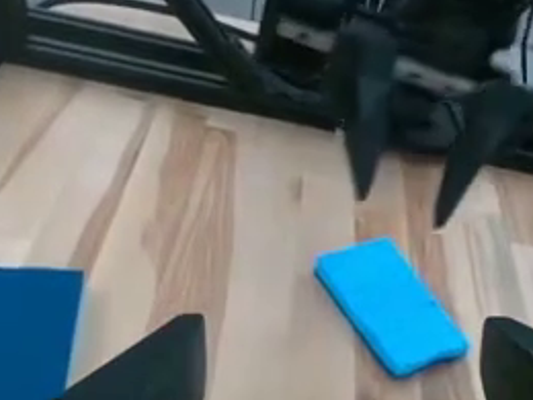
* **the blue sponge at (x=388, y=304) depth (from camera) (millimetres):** 457
